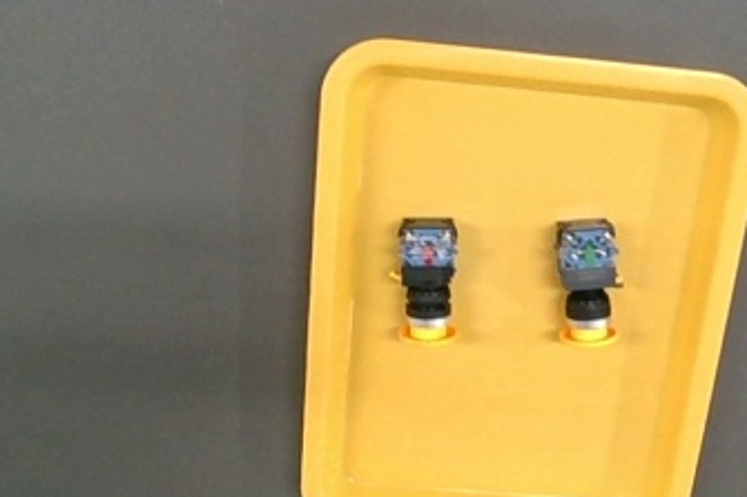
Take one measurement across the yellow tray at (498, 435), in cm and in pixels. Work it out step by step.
Physical size ~ 26.4 cm
Edge pixels: (312, 281), (725, 322)
Size in the image = sqrt((725 - 312)**2 + (322 - 281)**2) = 415 px
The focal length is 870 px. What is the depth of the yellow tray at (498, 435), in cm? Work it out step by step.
Depth = focal length * physical size / size in the image = 870 * 26.4 / 415 = 55.3 cm
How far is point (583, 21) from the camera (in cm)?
52.2
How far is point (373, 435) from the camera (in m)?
0.603
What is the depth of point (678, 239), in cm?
56.2
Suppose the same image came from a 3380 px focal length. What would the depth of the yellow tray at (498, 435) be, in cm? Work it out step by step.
Depth = focal length * physical size / size in the image = 3380 * 26.4 / 415 = 215.0 cm
